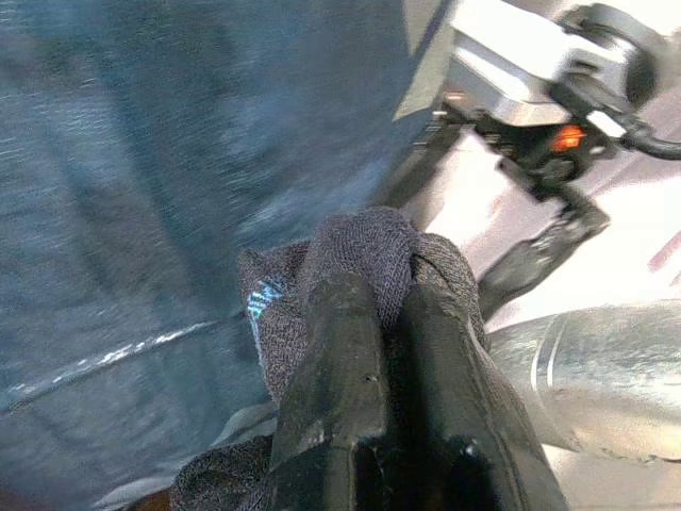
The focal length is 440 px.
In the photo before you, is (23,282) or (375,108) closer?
(23,282)

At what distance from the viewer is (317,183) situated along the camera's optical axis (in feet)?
0.979

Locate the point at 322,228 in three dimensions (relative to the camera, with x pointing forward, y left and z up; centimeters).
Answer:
(11.4, 0.6, 0.7)

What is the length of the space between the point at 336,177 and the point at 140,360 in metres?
0.181

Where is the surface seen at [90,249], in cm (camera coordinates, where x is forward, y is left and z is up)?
(21.5, 12.6, 0.2)

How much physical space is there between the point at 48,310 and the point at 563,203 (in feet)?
0.869

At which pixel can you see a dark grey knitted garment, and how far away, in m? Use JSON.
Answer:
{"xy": [356, 250], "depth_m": 0.099}

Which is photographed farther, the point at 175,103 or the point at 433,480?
the point at 175,103

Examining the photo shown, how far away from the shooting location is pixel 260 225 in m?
0.277

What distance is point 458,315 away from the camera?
0.078 meters

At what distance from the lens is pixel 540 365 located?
29.2 centimetres

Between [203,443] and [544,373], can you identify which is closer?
[544,373]

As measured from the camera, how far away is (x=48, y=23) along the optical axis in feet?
0.482

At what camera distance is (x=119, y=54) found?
16.8 centimetres

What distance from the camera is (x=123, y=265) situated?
0.231m

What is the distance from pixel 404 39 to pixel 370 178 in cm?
10.2

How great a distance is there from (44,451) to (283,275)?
0.951 feet

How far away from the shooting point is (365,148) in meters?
0.320
